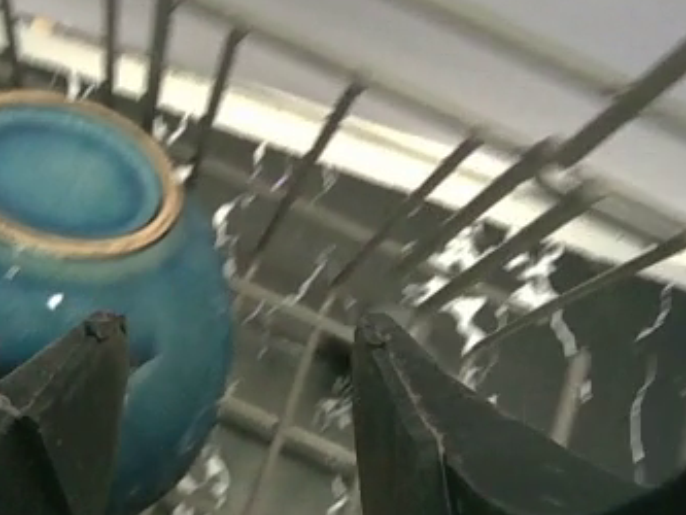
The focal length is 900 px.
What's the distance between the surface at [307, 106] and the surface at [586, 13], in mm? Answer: 122 millimeters
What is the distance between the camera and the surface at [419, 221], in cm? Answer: 37.7 centimeters
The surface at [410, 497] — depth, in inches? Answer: 3.5 inches
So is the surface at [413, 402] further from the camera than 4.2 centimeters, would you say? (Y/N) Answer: Y
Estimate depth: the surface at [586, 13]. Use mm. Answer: 304 millimeters
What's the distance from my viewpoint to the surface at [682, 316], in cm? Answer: 40.1 centimeters
